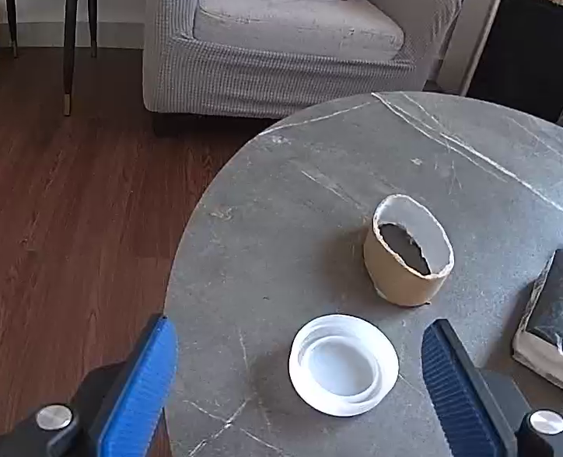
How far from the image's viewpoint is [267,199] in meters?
0.246

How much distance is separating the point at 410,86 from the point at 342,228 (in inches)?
38.09

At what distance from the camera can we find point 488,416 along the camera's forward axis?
77mm

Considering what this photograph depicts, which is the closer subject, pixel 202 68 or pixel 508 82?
pixel 202 68

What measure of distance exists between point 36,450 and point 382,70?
1.100 m

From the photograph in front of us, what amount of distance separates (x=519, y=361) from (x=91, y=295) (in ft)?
2.463

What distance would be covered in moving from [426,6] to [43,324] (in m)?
1.017

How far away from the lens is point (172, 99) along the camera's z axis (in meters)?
1.038

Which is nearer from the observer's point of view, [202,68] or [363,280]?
[363,280]

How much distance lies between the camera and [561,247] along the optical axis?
0.260 metres

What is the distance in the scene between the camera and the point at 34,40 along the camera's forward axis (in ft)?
4.739

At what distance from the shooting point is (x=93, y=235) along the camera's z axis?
2.942 ft

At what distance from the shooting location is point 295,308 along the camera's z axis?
198mm

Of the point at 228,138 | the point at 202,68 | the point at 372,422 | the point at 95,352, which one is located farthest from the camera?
the point at 228,138

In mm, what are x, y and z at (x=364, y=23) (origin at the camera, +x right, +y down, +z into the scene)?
(187, -465, 1005)

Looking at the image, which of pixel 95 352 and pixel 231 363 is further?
pixel 95 352

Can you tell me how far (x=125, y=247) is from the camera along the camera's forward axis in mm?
889

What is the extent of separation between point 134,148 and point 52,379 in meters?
0.632

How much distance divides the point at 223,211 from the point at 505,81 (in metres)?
1.564

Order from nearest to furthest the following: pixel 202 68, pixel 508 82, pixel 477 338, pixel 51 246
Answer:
pixel 477 338
pixel 51 246
pixel 202 68
pixel 508 82

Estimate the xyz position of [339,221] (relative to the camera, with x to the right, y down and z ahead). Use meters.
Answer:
(0.030, -0.003, 0.243)

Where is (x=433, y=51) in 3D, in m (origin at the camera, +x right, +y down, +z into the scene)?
(0.361, -0.418, 1.041)

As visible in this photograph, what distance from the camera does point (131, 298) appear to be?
808 mm
